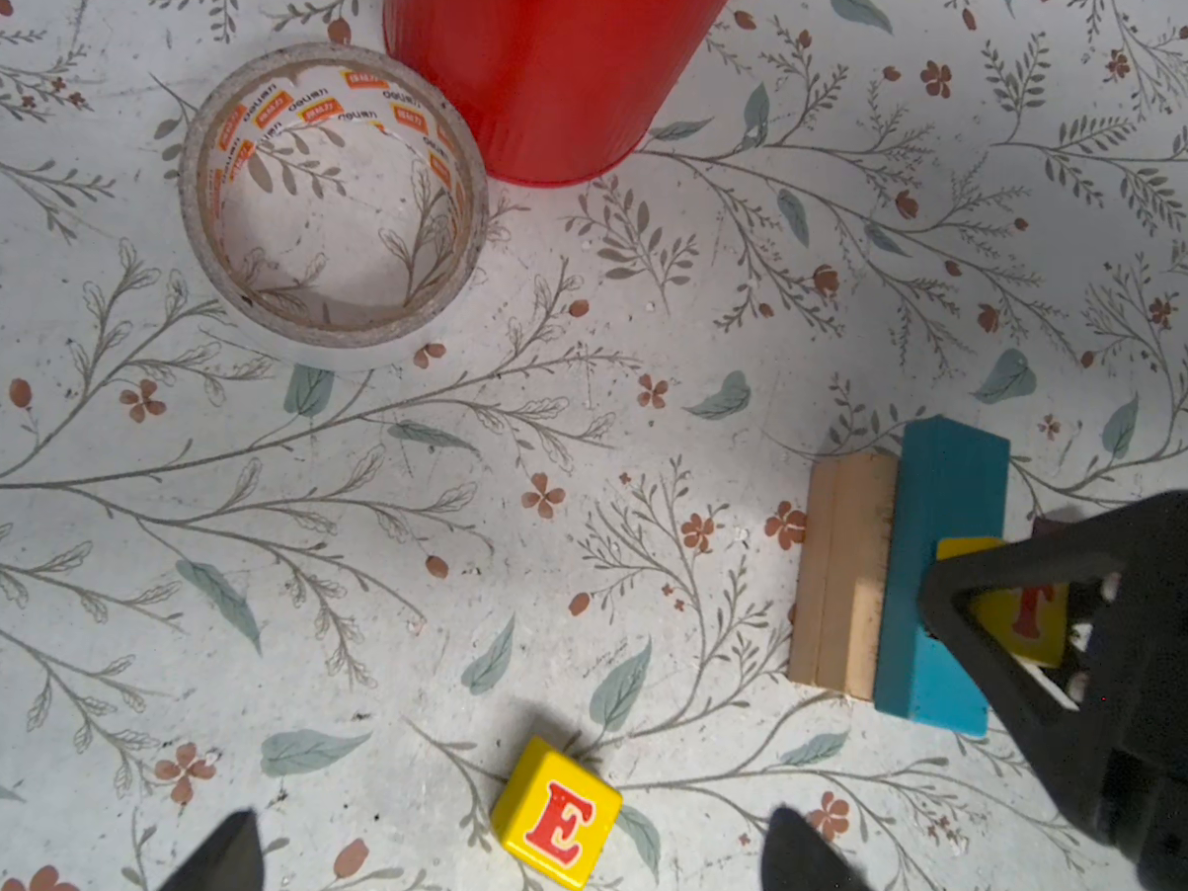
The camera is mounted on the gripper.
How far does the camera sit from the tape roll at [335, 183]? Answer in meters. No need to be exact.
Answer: Roughly 0.23 meters from the viewpoint.
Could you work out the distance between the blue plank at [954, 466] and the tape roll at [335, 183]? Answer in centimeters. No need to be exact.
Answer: Somewhere around 22 centimeters.
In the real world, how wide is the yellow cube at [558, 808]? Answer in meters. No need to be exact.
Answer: The yellow cube at [558, 808]: about 0.03 meters.
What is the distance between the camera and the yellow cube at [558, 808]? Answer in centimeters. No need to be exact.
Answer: It's roughly 20 centimeters from the lens.
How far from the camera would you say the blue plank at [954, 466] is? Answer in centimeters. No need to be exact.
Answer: About 21 centimeters from the camera.
